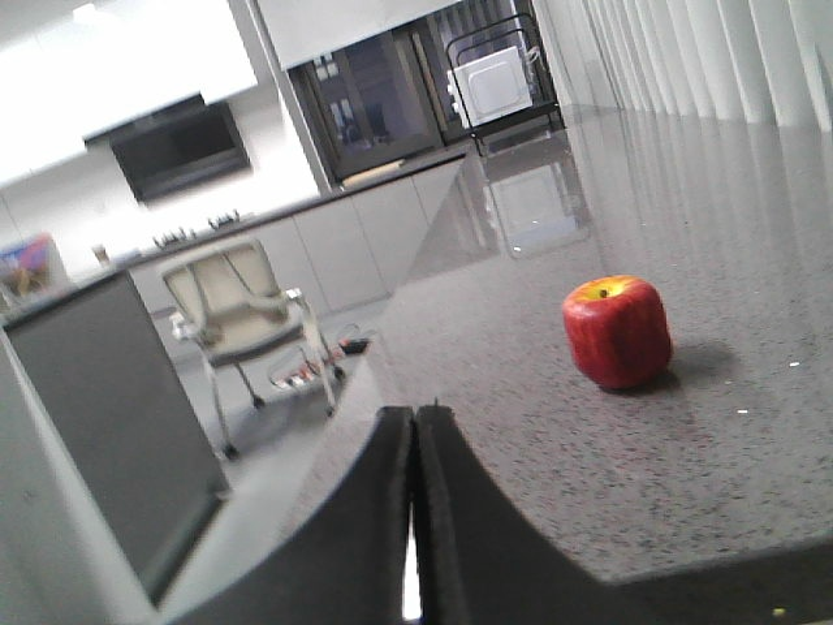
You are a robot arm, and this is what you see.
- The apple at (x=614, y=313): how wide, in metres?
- 0.059 m
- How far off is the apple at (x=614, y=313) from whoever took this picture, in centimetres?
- 39.3 cm
